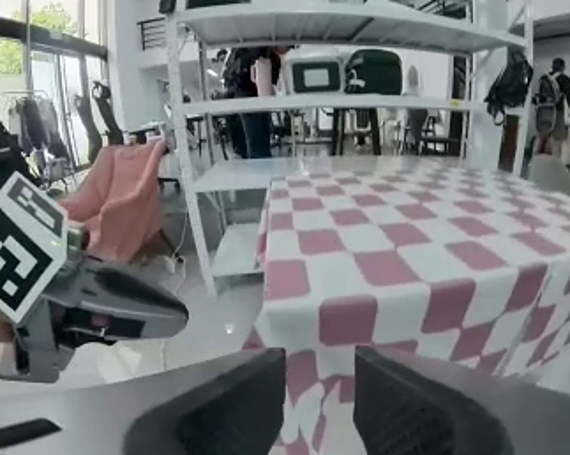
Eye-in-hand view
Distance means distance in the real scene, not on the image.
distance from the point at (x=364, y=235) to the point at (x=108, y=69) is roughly 7.27 meters
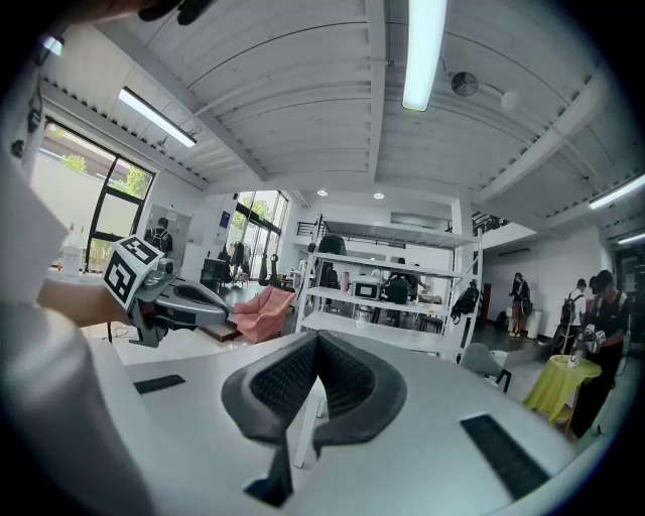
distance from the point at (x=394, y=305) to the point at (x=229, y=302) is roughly 3.28 meters
